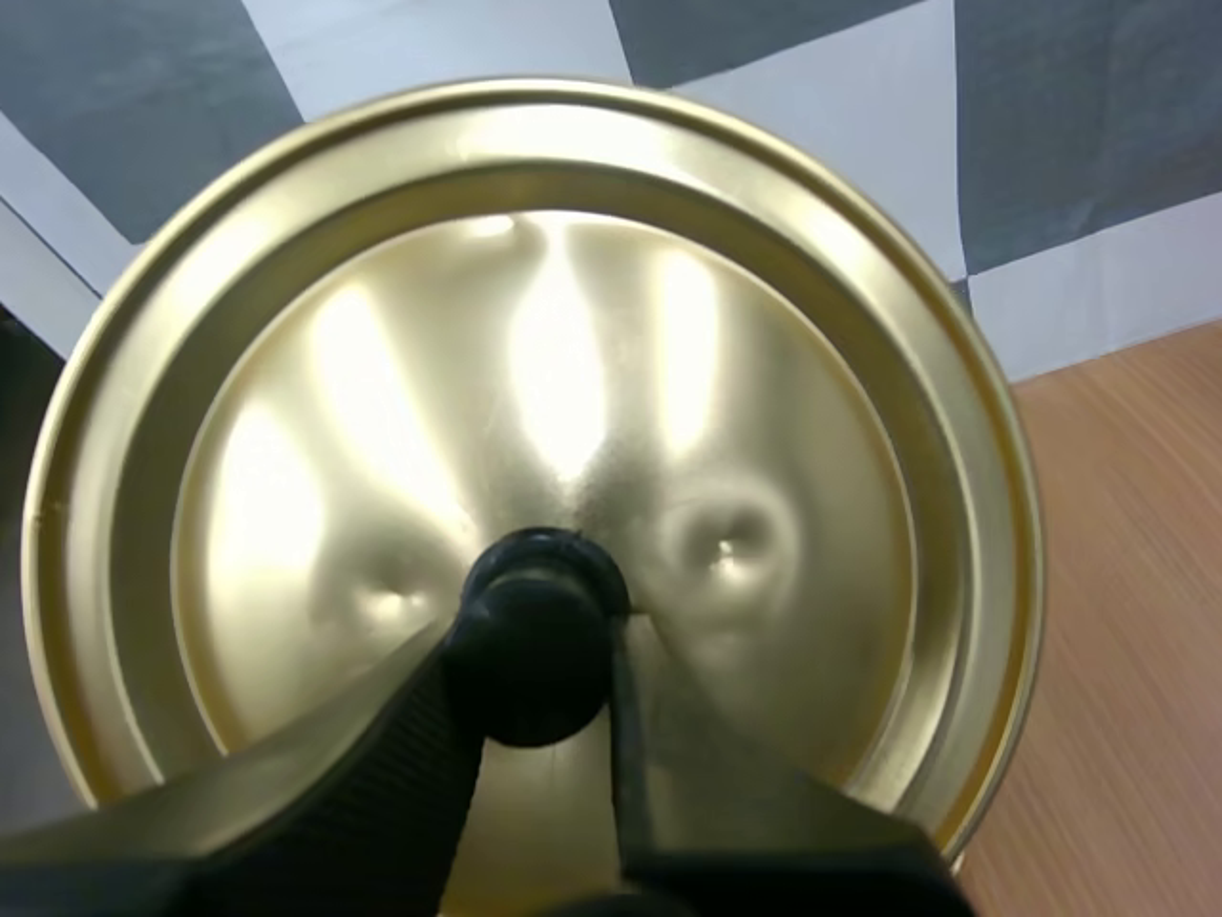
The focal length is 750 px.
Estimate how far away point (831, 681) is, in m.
0.149
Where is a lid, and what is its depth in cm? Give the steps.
Position in the image: (472, 314)
Endpoints: (46, 424), (1032, 485)
Size in pixels = sqrt((1032 - 46)^2 + (485 - 424)^2) = 988 px
Physical size: about 18.6 cm
Depth = focal length * physical size / size in pixels = 750 * 18.6 / 988 = 14.1 cm
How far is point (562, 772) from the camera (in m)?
0.142
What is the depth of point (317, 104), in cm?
36.0
